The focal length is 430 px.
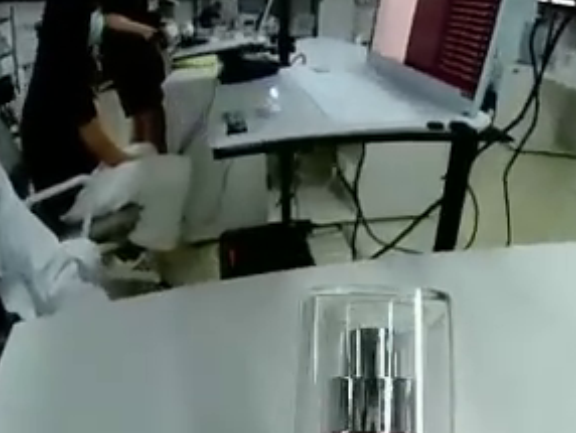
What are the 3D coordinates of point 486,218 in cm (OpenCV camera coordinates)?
(102.7, -2.3, 205.6)

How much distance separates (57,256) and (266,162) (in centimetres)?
121.2

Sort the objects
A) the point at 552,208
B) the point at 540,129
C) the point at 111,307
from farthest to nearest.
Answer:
1. the point at 540,129
2. the point at 552,208
3. the point at 111,307

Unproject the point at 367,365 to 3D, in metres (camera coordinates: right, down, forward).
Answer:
(0.018, 0.033, 0.089)

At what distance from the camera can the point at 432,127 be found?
1.223 feet

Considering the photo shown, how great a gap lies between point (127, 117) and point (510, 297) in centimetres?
203.4

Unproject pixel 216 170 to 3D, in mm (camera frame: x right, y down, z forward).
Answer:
(-290, -194, 1698)

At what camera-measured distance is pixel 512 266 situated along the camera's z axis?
1.287 ft

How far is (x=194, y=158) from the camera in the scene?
170.0cm

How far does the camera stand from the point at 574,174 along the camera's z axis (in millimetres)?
2792

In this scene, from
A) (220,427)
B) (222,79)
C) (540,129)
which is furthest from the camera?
(540,129)

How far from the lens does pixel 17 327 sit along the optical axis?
13.85 inches

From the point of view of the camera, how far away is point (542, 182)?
2.576 m

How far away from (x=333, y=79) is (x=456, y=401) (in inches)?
17.07

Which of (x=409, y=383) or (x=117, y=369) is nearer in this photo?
(x=409, y=383)

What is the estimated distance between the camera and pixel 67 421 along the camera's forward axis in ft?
0.824

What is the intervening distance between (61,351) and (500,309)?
390 mm

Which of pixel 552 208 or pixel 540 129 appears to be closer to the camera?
pixel 552 208

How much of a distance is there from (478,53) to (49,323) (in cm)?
47.5

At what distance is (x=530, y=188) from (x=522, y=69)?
1287 mm

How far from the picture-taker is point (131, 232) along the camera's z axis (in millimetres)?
1427

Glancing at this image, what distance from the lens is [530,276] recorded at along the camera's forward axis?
0.377 metres

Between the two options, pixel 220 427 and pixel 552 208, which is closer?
pixel 220 427
